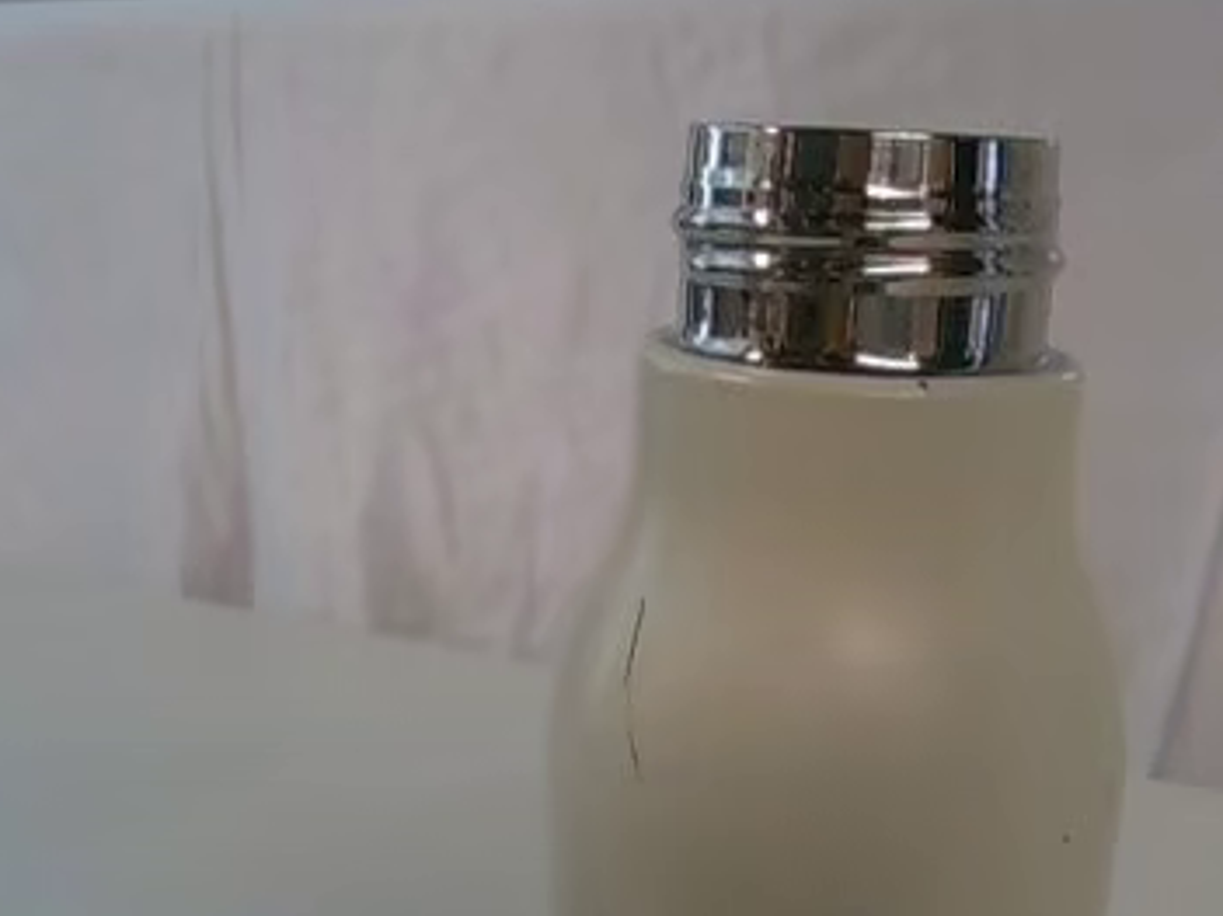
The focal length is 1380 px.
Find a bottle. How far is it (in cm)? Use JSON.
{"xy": [837, 757], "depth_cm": 13.0}
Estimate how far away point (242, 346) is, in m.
0.75
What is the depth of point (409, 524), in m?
0.73
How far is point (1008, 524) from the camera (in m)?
0.13
